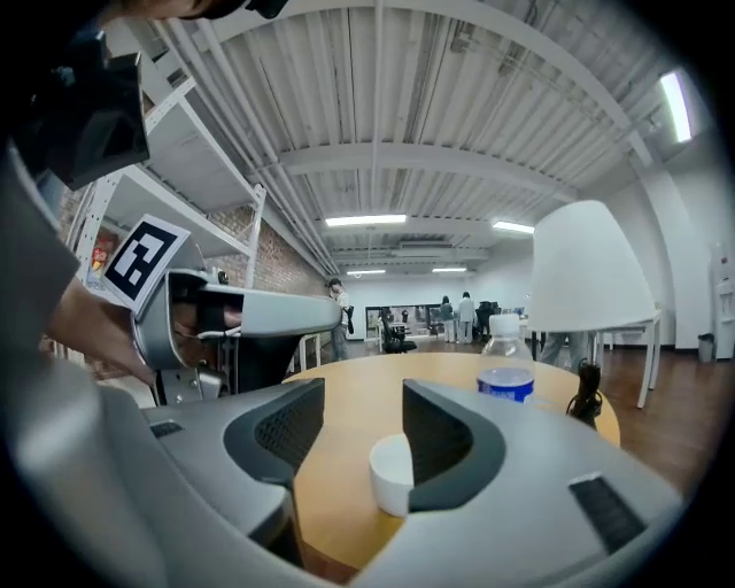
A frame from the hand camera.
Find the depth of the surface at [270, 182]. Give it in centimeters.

157.5 centimeters

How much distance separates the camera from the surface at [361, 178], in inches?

84.2 inches

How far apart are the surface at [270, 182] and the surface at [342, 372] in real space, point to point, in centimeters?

205.0 centimeters

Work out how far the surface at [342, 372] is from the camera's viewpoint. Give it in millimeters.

643 millimeters

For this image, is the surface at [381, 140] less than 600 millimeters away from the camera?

No

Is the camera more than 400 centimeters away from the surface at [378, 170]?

No

